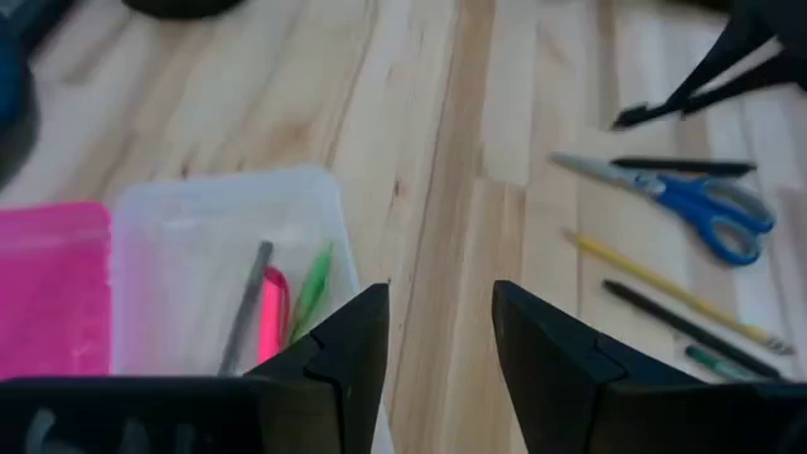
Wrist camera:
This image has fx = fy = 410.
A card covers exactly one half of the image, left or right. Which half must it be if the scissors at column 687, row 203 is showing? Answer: left
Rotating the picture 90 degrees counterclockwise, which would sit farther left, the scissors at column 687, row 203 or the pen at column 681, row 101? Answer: the pen
